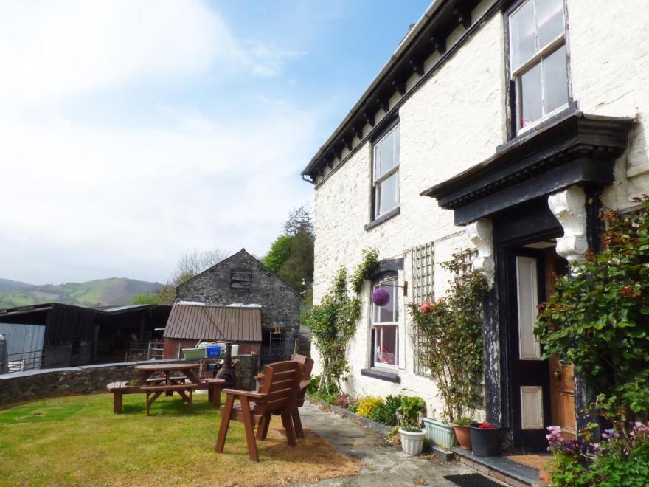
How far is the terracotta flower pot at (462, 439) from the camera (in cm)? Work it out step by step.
Opposite edges: (461, 424), (463, 450)
True size ≈ 29.6 cm
Apparent size = √((463 − 461)² + (450 − 424)²) = 26 px
Focal length ≈ 450 px
Distance from the camera = focal length × true size / apparent size = 450 × 29.6 / 26 = 512.3 cm
